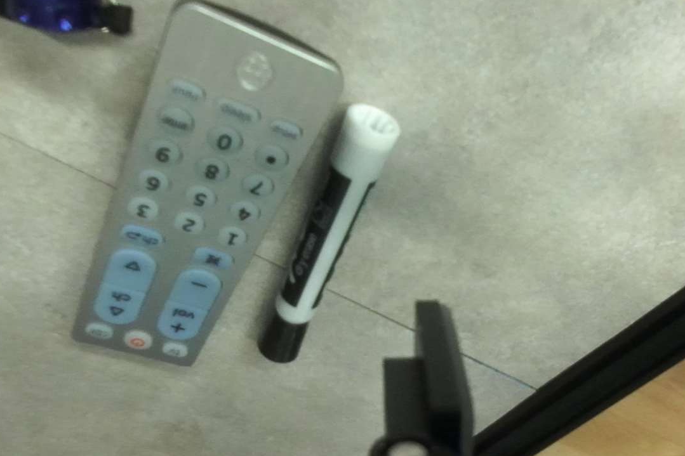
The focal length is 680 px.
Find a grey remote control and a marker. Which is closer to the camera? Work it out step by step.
Grey remote control: pixel (243, 89), depth ≈ 18.9 cm
Marker: pixel (370, 130), depth ≈ 21.6 cm
Compare the depths: 18.9 < 21.6
Closer: grey remote control
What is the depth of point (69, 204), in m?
0.245
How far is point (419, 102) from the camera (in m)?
0.228
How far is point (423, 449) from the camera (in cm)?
10.7
